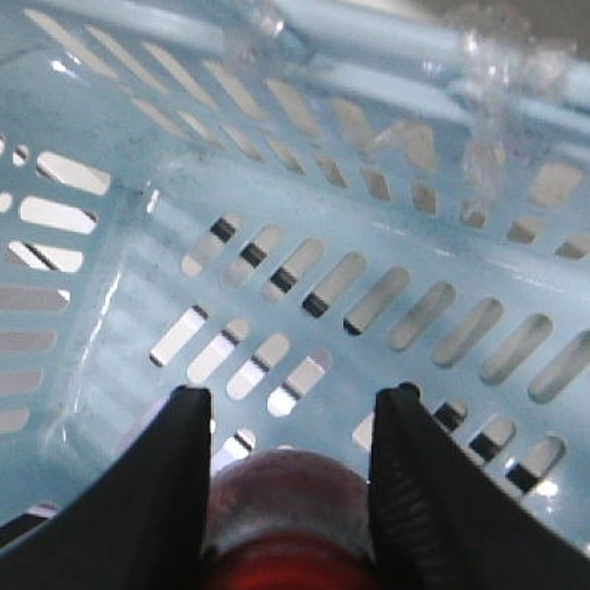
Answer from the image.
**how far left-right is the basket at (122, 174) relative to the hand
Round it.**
For the basket at (122, 174): 0.07 metres to the left.

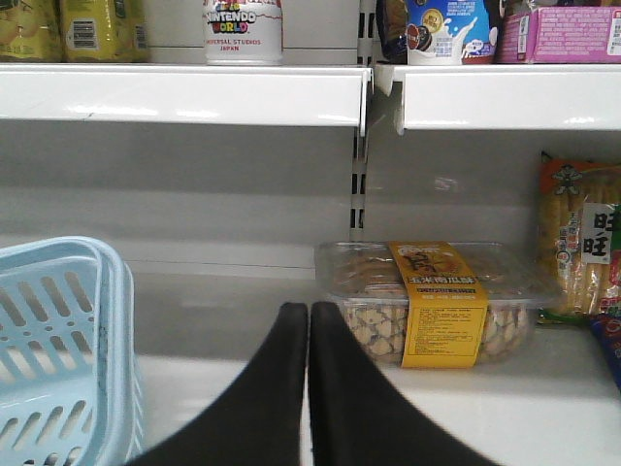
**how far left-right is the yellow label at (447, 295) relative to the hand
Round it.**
For the yellow label at (447, 295): 0.13 metres to the right.

